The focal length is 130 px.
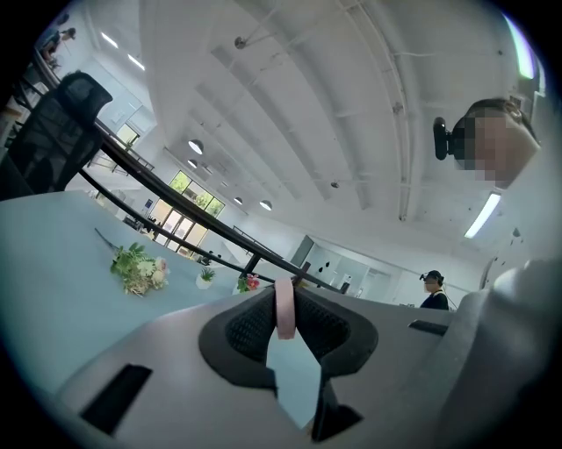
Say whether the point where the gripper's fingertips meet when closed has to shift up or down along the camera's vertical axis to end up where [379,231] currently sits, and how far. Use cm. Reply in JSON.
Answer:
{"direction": "down", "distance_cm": 21.7}

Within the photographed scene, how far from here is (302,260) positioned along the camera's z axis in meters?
5.38

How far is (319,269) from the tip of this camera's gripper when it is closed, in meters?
5.96

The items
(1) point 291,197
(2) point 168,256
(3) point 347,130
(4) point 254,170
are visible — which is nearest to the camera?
(2) point 168,256

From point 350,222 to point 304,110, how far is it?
3457 millimetres

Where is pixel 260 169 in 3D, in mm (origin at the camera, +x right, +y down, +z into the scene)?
(-899, -2202, 5238)

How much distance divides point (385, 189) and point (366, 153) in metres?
1.14

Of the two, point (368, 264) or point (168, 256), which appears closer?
point (168, 256)

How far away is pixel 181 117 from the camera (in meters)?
3.55

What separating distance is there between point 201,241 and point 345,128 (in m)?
8.30

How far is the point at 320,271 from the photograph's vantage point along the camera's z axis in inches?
213.28

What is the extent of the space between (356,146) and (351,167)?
22.47 inches

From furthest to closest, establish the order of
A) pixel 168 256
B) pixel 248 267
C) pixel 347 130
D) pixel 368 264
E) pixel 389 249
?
pixel 368 264, pixel 389 249, pixel 347 130, pixel 248 267, pixel 168 256

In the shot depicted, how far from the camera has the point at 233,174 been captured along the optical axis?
20.717 ft

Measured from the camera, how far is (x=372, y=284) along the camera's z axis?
4270mm

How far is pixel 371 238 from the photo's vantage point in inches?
134.12

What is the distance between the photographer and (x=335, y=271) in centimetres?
508.0

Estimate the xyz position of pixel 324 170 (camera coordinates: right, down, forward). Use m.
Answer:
(1.267, -1.564, 3.718)

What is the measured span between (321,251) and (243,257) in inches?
140.98

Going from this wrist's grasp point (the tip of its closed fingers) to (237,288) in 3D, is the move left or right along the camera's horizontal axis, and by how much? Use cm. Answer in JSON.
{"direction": "left", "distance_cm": 21.3}

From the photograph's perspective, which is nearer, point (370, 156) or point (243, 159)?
point (370, 156)

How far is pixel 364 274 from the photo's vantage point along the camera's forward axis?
438.2 centimetres

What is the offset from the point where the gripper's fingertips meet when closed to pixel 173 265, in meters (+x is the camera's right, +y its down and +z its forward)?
(-0.473, 0.130, 0.351)

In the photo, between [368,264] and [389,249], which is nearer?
[389,249]

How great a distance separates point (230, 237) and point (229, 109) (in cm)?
427.2

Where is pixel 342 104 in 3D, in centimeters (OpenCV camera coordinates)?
(107.2, -208.6, 175.4)

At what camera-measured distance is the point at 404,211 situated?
258.6cm
